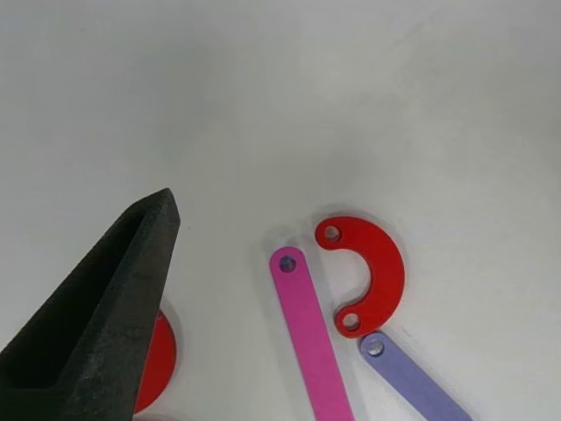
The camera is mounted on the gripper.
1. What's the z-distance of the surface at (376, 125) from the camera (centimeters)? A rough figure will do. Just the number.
32
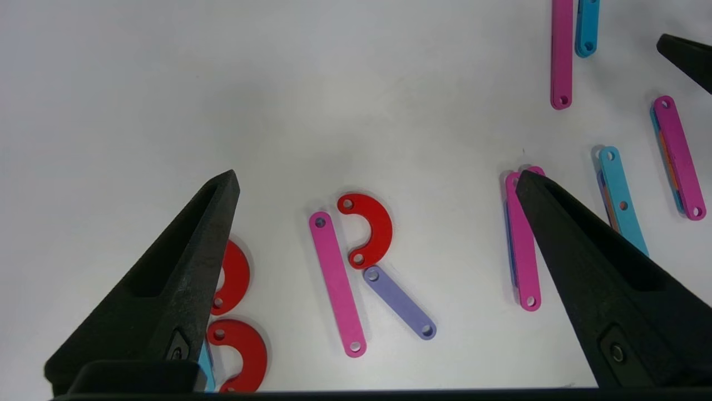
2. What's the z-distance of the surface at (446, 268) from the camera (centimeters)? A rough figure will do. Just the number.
34
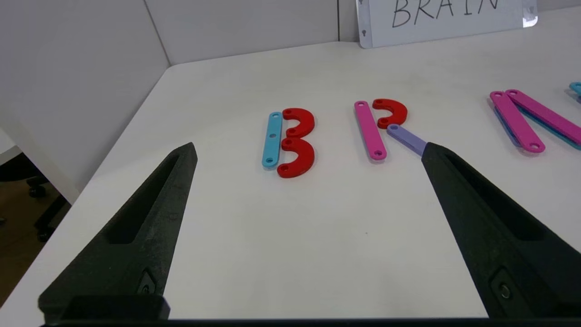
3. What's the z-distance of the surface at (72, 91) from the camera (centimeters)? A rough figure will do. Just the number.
42
